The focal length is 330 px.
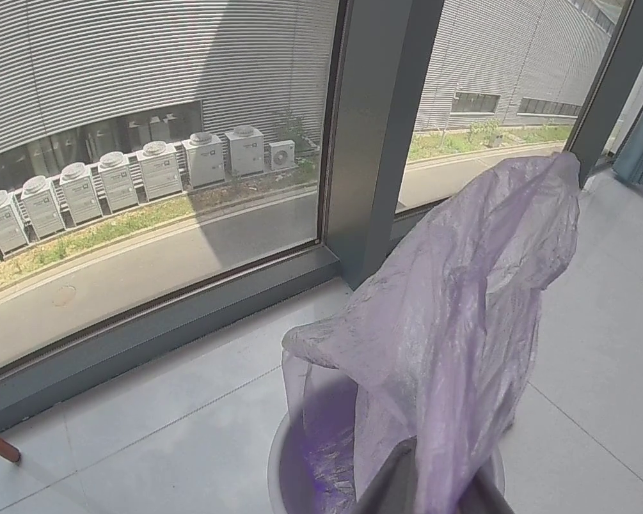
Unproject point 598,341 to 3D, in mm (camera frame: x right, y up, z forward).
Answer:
(696, -221, 641)

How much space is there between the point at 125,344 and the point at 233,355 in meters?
0.202

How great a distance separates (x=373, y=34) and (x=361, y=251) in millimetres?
402

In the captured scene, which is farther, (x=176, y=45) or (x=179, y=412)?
(x=179, y=412)

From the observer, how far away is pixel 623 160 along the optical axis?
61.30 inches

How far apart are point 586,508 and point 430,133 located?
0.932 m

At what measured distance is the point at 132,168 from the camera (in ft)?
1.697

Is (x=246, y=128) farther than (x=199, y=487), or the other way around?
(x=246, y=128)

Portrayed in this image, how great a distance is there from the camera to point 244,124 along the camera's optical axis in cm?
56.7

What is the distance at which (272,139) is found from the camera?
1.994 feet

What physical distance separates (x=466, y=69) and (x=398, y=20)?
1.496ft

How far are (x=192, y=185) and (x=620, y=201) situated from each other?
2.019m

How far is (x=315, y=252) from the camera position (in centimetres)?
79.1

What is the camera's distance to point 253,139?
1.939 ft

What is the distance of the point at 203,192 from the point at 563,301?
0.920m

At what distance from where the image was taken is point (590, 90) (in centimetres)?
113.9

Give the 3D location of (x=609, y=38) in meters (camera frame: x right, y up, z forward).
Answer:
(1.201, 1.036, 0.962)

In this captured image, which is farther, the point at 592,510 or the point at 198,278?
the point at 198,278

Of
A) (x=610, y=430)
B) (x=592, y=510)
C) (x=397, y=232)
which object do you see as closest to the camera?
(x=592, y=510)

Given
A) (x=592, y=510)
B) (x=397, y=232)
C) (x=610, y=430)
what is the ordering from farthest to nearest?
1. (x=397, y=232)
2. (x=610, y=430)
3. (x=592, y=510)

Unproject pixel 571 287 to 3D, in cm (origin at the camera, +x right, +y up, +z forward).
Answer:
(73.0, -8.8, 80.1)

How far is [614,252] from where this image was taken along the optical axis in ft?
3.152

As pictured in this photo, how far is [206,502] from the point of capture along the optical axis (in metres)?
0.436
